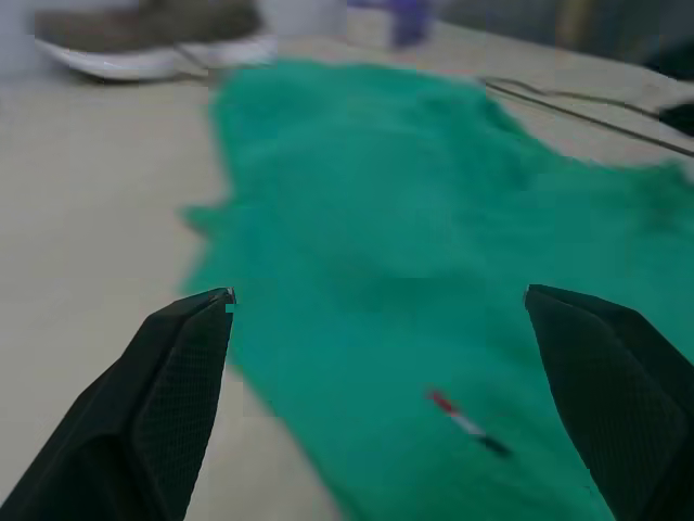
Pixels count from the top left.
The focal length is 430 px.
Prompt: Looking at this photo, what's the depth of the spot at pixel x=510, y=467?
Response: approximately 0.151 m

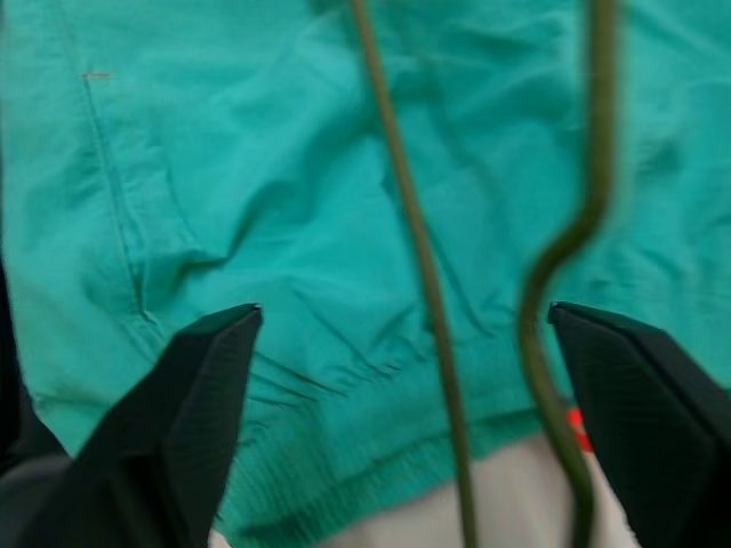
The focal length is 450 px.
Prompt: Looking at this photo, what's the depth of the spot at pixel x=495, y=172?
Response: approximately 0.164 m

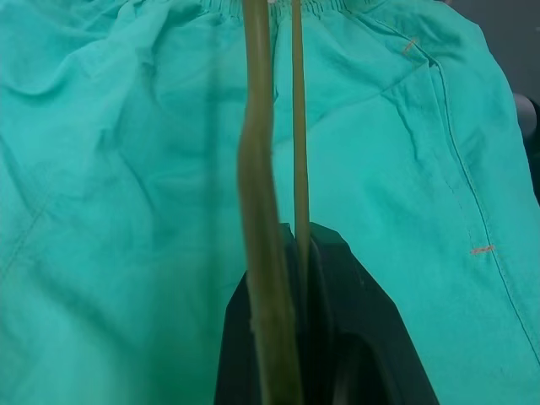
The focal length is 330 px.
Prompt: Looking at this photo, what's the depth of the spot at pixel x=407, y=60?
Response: approximately 0.186 m

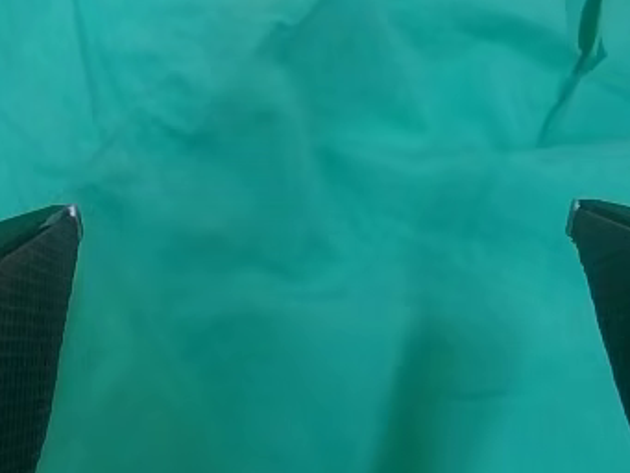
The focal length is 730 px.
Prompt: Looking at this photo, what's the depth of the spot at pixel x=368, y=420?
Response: approximately 0.143 m

